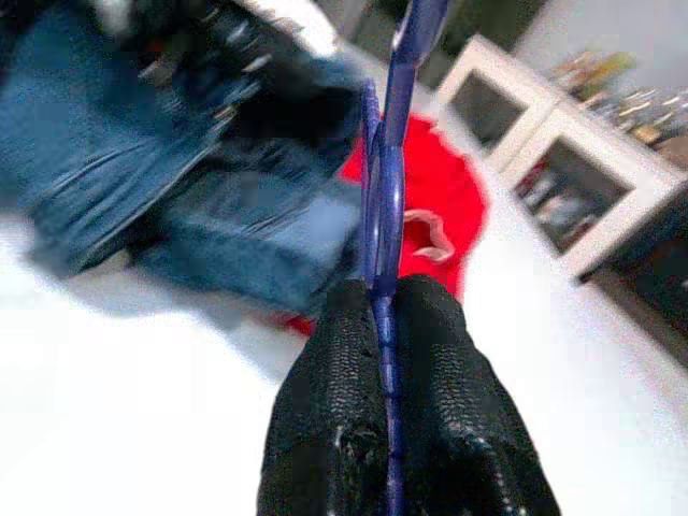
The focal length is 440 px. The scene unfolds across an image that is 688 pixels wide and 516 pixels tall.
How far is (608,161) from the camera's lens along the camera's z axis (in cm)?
107.3

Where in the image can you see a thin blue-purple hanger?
(390, 162)

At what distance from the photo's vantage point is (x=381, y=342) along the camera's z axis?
3.31 inches

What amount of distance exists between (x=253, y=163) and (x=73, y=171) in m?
0.096

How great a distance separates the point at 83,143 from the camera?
0.212m

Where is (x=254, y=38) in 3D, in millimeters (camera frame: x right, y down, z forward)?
(-43, -106, 212)

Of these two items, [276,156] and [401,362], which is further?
[276,156]

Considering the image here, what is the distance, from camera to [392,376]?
0.076m

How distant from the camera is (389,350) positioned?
8.2 centimetres

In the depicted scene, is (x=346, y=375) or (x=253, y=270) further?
(x=253, y=270)

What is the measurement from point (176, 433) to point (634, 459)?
0.401 m

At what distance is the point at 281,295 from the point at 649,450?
40.1 centimetres

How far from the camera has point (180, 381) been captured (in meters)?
0.216

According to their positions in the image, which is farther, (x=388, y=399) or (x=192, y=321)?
(x=192, y=321)

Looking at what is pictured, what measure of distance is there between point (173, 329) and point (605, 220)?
1147mm

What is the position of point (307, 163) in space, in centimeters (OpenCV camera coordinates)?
(-2.3, -5.9, 28.8)

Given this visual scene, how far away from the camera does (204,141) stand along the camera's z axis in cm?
21.2

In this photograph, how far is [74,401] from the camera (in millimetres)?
184
